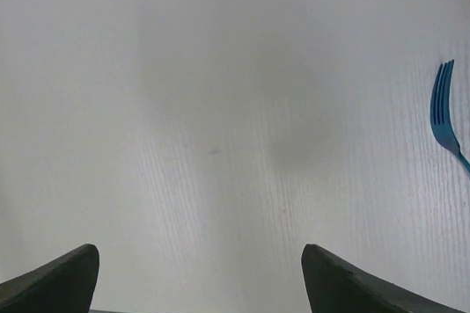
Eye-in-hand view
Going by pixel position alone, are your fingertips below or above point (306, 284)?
above
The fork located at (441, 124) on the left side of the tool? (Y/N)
N
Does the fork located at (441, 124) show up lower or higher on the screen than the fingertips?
higher
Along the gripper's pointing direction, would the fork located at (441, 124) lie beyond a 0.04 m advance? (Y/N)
Y
